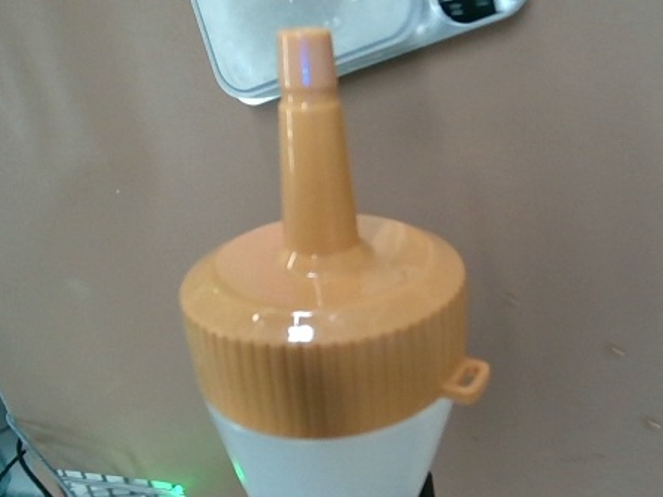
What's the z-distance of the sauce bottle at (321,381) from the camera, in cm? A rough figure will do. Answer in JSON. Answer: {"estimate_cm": 9}
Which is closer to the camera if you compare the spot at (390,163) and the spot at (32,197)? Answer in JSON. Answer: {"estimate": "spot at (390,163)"}
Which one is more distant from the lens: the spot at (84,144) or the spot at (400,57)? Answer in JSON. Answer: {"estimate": "spot at (84,144)"}
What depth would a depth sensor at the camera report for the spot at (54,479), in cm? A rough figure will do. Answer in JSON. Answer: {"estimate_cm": 74}
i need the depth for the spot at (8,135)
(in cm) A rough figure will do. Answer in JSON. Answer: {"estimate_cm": 57}
